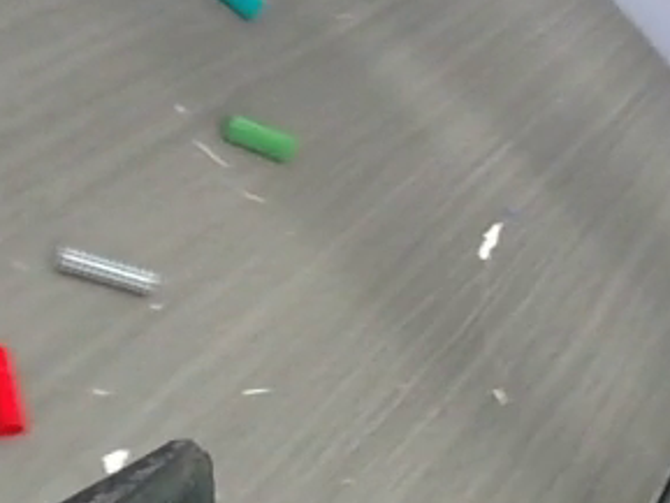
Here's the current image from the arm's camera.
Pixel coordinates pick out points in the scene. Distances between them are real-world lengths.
### What's the distance between point (209, 56) and point (179, 295)?
Approximately 0.134m.

### How far from the camera would you say point (209, 56) is?
Point (209, 56) sits about 0.493m away.

### Point (573, 195) is how far from the camera?
Looks like 0.576m.

### Point (522, 295) vs point (179, 295): is the first one nearer the camera? Write 1 for yes and 0 for no.
0

### Between point (573, 195) and point (631, 383), what's the distance?
Around 0.121m.

### Give the depth of point (348, 288) relative to the camera.
0.457m, roughly.

### Distance of point (631, 383) from the lens?
Close to 0.514m.

